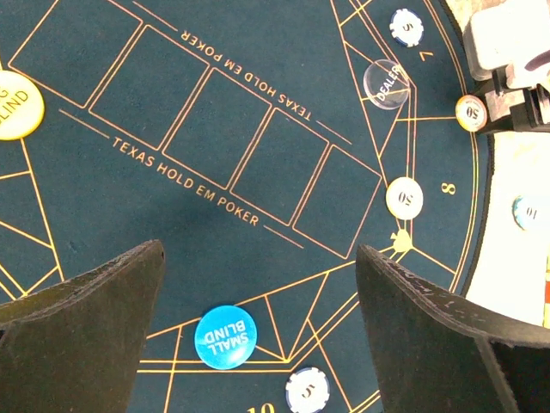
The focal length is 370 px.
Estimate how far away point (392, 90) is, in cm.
36.9
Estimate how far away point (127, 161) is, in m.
0.291
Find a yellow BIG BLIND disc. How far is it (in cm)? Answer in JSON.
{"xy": [2, 103], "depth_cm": 26.5}
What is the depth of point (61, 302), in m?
0.085
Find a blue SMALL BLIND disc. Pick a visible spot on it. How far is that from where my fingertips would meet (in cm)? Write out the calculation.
Where the fingertips would meet: pixel (257, 252), depth ≈ 14.9 cm
Blue SMALL BLIND disc: pixel (224, 336), depth ≈ 29.6 cm
Forward = object depth - fingertip depth = 29.6 - 14.9 = 14.7 cm
Right of the fingertips ≈ -3.3 cm
Down from the fingertips ≈ 8.5 cm
Straight-line distance = sqrt(forward^2 + right^2 + down^2) = sqrt(14.7^2 + (-3.3)^2 + 8.5^2) = 17.3 cm
